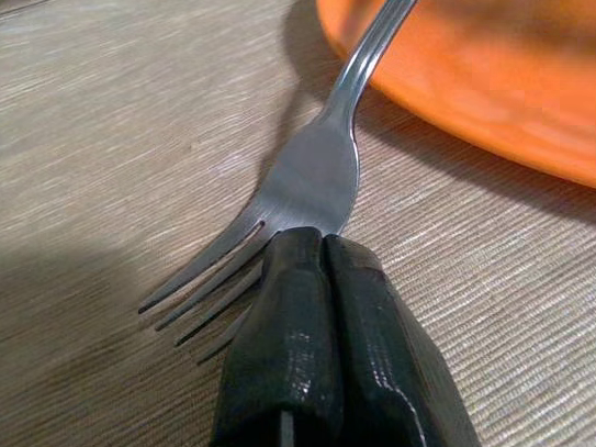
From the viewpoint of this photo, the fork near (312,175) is 11.9 centimeters away.
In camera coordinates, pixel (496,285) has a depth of 10.3 centimeters.
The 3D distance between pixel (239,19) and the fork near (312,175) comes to 9.4 centimeters.
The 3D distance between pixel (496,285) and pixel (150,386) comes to 8.0 centimeters.
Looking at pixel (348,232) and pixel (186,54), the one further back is pixel (186,54).
